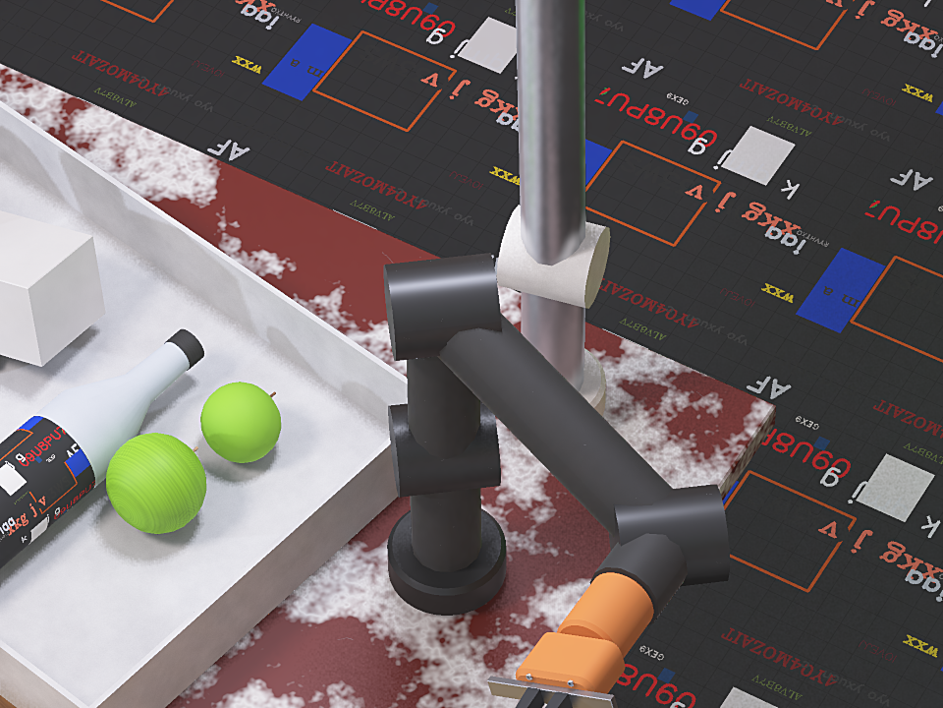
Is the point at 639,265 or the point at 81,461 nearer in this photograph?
the point at 81,461

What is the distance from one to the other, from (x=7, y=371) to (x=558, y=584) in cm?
50.5

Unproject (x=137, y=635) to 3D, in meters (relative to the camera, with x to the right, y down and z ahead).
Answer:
(-0.264, 0.222, 3.123)

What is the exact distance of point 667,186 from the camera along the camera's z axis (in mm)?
4236

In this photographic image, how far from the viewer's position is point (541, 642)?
9.156 feet

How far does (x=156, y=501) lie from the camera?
10.267 feet

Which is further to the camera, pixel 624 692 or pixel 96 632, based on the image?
pixel 624 692

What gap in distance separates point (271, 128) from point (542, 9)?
1.464 m

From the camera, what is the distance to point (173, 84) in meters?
4.338

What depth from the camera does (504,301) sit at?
3.342 metres

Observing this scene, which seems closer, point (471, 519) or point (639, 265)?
point (471, 519)

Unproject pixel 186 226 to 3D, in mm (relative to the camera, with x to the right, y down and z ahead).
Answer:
(-245, -109, 3399)

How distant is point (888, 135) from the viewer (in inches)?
168.50

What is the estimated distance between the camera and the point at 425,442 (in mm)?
2996

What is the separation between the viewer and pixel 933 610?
3.882 meters

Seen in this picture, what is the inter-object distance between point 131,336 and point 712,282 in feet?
3.261

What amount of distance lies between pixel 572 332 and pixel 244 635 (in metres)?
0.355
